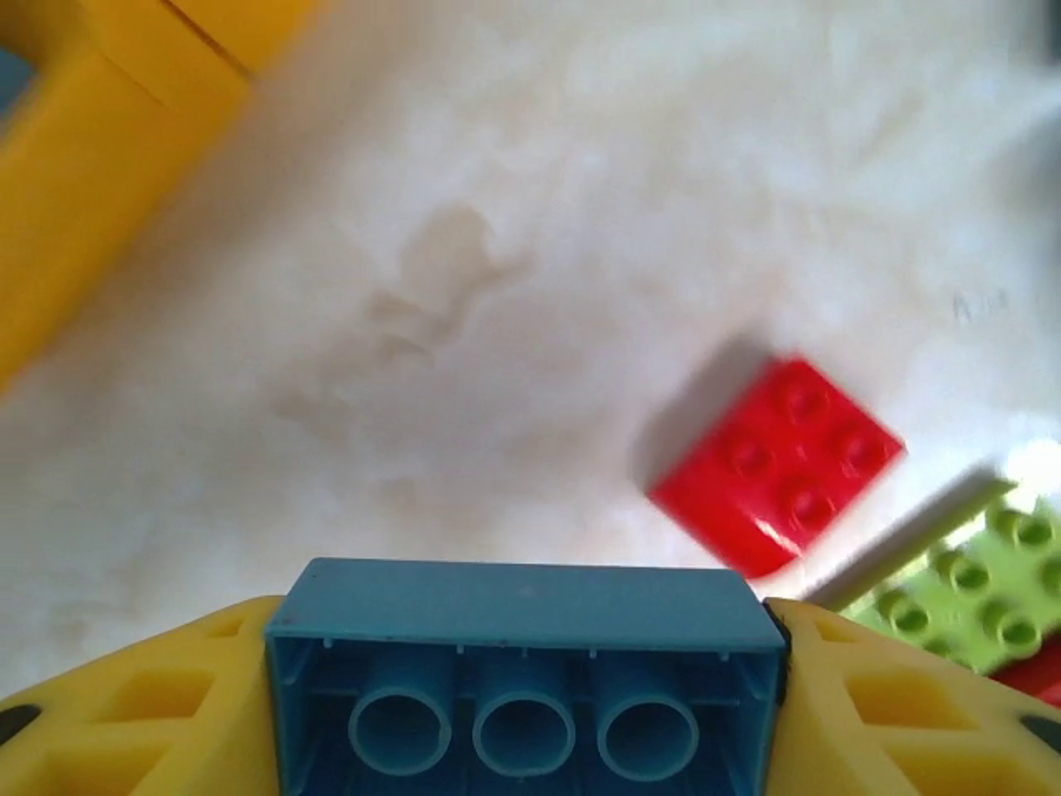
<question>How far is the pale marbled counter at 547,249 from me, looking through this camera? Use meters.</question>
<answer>0.164 meters</answer>
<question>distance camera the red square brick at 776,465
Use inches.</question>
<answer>5.6 inches</answer>
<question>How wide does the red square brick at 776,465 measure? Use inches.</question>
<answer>1.3 inches</answer>
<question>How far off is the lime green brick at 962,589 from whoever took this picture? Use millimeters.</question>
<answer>145 millimeters</answer>
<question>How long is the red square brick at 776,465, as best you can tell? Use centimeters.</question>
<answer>4.6 centimeters</answer>
